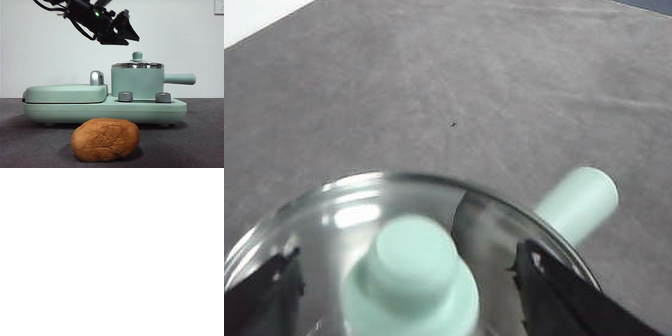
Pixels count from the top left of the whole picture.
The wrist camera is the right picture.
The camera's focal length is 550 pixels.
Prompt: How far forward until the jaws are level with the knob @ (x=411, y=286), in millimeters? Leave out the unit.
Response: 45

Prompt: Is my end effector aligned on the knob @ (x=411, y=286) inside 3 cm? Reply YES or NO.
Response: NO

